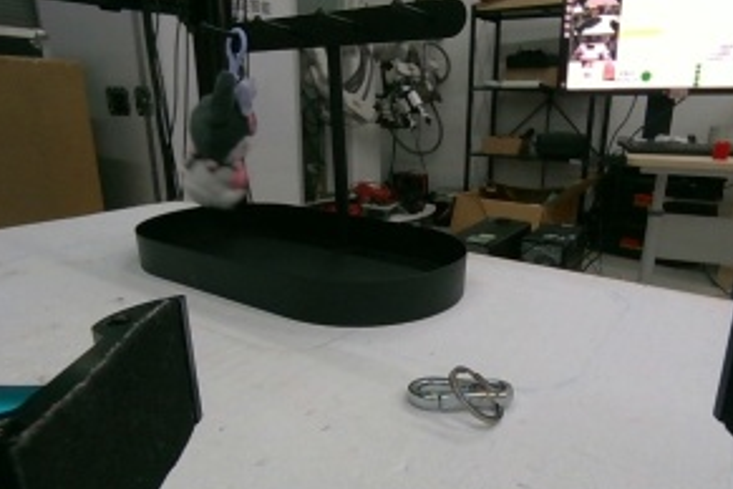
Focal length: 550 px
1. Rebuilding this photo as paper cutout layers, should the clip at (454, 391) be placed in front of the plush toy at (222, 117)?
a) yes
b) no
a) yes
2. Is it correct to say that the plush toy sits farther from the camera than the clip?
a) yes
b) no
a) yes
3. The clip is not as close as the plush toy to which side edge of the photo, right or left?
a) left
b) right
a) left
4. To grab the plush toy from the side while staying clear of the clip, approach from its left or right side, camera's view?
a) left
b) right
a) left
5. Reading the image line by line, starting at the top like a page of text, which of the plush toy or the clip comes earlier?
a) the plush toy
b) the clip
a) the plush toy
